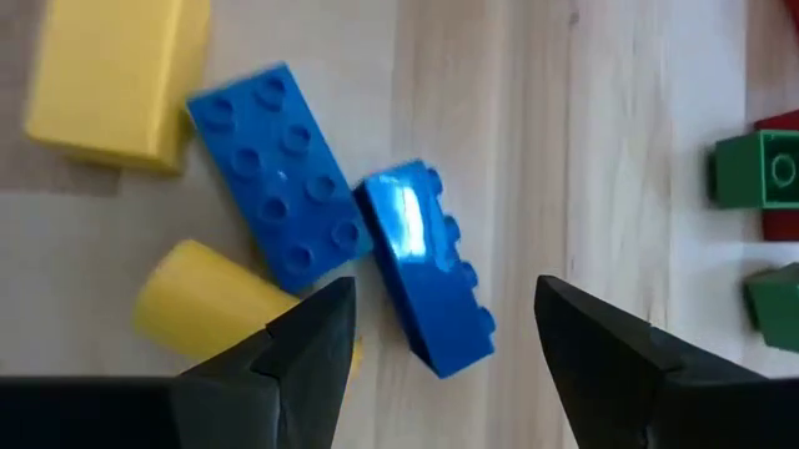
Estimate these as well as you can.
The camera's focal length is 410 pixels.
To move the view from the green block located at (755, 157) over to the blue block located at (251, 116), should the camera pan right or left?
Left.
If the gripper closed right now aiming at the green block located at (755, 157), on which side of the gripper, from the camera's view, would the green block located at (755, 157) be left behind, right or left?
Right.
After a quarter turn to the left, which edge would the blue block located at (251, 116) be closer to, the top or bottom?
Bottom.
